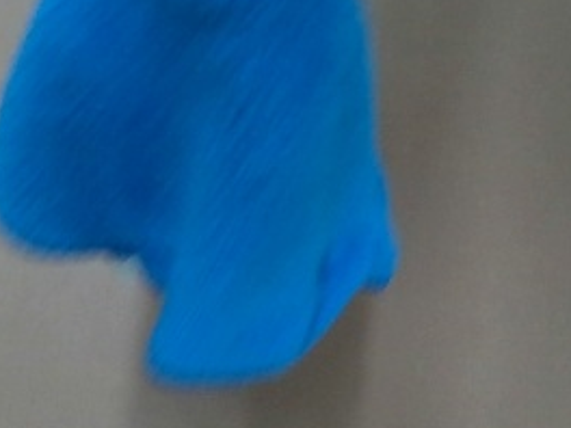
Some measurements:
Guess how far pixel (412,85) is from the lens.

About 53.4cm.

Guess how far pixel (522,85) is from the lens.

About 54.3cm.

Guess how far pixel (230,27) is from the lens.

About 19.4cm.

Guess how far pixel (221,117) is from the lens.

About 20.7cm.

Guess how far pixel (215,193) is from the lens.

About 21.6cm.

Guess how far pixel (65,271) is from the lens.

About 48.9cm.

